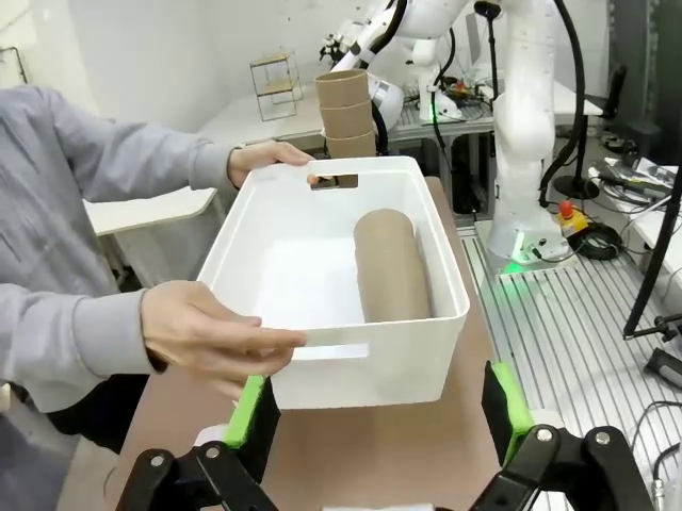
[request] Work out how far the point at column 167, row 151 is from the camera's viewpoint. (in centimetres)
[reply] 56.9 cm
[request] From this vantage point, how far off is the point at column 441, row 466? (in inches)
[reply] 17.4 in
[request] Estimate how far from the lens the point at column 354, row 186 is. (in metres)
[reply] 0.588 m
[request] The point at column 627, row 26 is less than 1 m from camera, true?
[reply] No
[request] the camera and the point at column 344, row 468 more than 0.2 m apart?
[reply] Yes
